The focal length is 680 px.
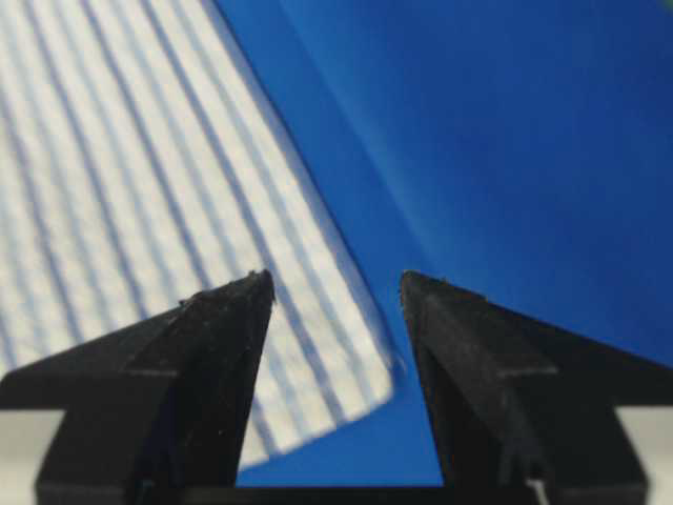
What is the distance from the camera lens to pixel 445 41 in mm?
321

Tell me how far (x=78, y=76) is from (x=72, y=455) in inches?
11.45

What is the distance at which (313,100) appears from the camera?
31.3 cm

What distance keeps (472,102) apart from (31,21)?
225mm

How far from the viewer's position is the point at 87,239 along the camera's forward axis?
0.296 metres

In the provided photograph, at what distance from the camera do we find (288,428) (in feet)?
0.853

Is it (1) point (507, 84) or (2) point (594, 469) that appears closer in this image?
(2) point (594, 469)

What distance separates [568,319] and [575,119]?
0.303ft

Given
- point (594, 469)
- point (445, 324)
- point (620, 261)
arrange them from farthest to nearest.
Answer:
point (620, 261)
point (445, 324)
point (594, 469)

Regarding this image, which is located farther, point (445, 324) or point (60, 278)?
point (60, 278)

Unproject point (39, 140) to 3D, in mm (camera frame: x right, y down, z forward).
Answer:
(-136, -56, 317)

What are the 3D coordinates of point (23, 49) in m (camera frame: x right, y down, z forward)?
(-0.153, -0.105, 0.338)

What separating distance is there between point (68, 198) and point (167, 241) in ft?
0.170

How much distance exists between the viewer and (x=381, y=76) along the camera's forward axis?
316 mm

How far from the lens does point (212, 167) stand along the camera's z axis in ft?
0.998

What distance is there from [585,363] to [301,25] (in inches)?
10.81

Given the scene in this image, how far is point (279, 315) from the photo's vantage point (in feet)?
0.907

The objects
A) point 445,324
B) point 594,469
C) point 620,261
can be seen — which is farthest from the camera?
point 620,261

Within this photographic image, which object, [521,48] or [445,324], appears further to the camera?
[521,48]

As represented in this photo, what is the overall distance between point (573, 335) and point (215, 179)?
0.726ft

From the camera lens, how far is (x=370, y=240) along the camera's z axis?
11.24 inches

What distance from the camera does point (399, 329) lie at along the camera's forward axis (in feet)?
0.893

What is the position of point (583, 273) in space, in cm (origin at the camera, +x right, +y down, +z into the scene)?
(10.0, 0.4, 27.3)
